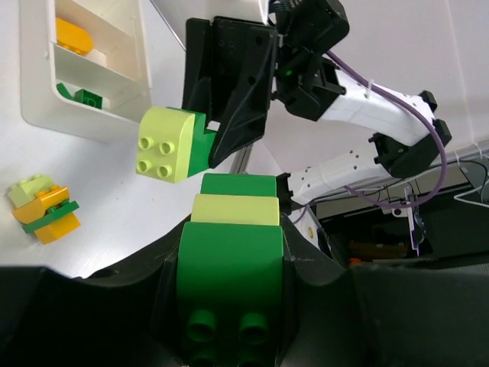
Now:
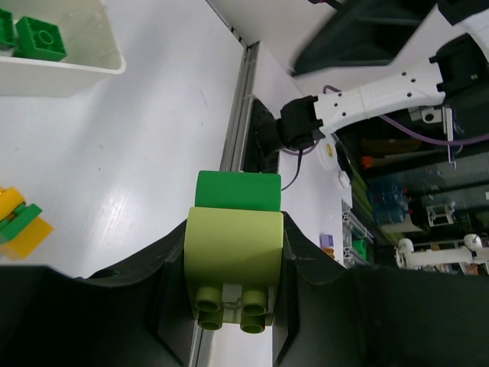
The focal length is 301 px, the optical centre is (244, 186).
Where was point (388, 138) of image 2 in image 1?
[376, 242]
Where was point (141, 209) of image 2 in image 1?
[141, 238]
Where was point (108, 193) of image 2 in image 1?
[119, 218]
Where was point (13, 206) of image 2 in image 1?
[61, 199]
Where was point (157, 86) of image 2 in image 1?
hidden
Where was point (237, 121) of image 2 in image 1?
hidden
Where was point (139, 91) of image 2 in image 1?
hidden
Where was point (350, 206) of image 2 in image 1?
hidden
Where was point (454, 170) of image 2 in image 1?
hidden
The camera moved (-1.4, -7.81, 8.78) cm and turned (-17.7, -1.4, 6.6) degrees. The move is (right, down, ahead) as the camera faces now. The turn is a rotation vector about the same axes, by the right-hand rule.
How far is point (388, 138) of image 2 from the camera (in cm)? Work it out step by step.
Match in image 1: (376, 242)
Lens distortion: small
With the camera's turn undone = (376, 242) rotated by (17.7, 1.4, -6.6) degrees = (385, 132)
Parallax in y = 132 - 138 = -6 px, too small to triangulate
Depth by eye ≈ 413.7 cm
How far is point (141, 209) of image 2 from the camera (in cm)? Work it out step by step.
Match in image 1: (141, 238)
Lens distortion: small
With the camera's turn undone = (141, 238) rotated by (17.7, 1.4, -6.6) degrees = (151, 155)
Parallax in y = 155 - 209 = -54 px
Pixels from centre = 155 - 186 = -31 px
Depth = (focal length × move down - pixels from centre × move ahead) / parallax = (301 × (-7.81) - (-31) × 8.78) / (-54) = (-2350.81 - (-272.18)) / (-54) = -2078.63 / (-54) = 38.5 cm
